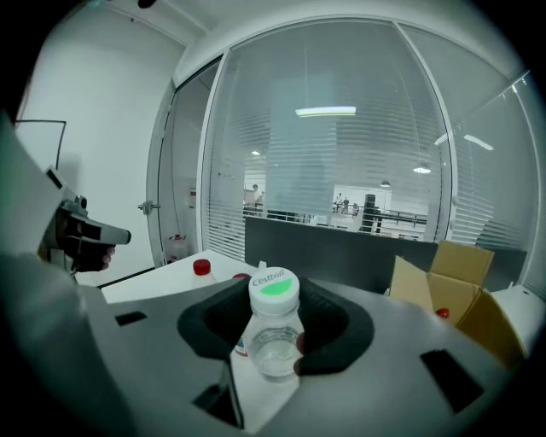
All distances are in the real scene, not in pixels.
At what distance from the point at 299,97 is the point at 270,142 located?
0.26 m

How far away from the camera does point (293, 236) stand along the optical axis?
0.49 metres

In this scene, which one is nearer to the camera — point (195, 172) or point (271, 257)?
point (271, 257)

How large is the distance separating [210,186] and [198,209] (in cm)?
16.6

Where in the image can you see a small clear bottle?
(274, 329)

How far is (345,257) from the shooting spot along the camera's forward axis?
1.376 feet

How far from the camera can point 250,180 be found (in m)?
0.64

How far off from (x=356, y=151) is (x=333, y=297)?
54.8cm

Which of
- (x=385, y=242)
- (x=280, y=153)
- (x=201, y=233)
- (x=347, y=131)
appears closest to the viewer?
(x=385, y=242)

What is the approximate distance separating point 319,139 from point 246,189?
418mm

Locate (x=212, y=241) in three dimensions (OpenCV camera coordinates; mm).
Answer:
(-404, 177, 768)

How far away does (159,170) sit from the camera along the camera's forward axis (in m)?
1.14

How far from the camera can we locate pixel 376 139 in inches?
15.00

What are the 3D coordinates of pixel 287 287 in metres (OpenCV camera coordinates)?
(0.010, 0.054, 0.088)

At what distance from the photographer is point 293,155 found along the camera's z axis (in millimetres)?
535

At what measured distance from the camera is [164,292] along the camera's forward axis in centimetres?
33.5

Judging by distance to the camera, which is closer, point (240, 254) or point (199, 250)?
point (240, 254)

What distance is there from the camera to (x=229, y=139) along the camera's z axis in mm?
656
